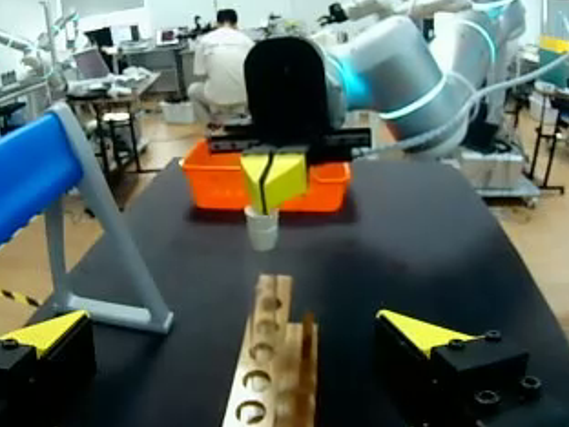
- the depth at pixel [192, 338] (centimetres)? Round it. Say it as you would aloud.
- forty-three centimetres
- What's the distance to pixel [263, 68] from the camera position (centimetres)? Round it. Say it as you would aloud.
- thirty centimetres
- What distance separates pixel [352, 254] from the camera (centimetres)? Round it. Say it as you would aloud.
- fifty-seven centimetres
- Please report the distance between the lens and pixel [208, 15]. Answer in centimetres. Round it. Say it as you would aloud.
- four hundred ninety-six centimetres
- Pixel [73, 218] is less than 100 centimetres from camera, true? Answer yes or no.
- no
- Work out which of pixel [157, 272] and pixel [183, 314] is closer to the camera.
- pixel [183, 314]
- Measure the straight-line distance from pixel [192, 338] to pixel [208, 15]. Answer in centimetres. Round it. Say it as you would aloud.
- five hundred fifty-one centimetres
